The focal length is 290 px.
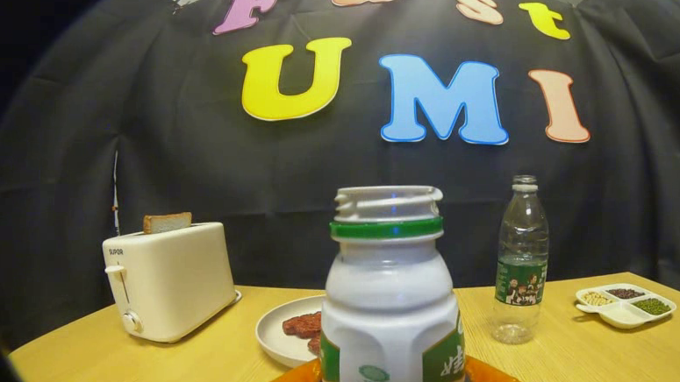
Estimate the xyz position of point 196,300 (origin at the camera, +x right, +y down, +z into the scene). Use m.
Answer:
(-0.210, 0.158, 0.342)

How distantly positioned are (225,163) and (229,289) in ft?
1.273

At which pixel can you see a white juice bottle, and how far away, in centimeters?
(391, 356), 7.3 centimeters

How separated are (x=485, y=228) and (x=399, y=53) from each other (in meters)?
0.583

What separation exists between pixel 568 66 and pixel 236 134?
1032mm

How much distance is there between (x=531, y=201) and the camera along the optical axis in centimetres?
26.2

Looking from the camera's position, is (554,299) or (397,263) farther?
(554,299)

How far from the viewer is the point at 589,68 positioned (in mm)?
635

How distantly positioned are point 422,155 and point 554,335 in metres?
0.524

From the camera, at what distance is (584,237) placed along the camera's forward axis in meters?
0.591

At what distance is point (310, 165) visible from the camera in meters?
0.677

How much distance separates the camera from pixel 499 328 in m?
0.246

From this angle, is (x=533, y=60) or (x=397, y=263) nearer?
(x=397, y=263)

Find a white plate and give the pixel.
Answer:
(285, 330)

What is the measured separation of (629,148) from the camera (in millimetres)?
575

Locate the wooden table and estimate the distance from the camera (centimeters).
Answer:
(620, 372), 11.2 centimeters

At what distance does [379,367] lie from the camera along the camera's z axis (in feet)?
0.240

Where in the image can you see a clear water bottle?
[522, 264]

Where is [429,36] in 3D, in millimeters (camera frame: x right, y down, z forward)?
(218, -533, 696)

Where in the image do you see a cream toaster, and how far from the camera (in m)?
(170, 279), 0.302 m

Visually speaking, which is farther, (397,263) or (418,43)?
(418,43)

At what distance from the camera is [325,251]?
65.8 cm
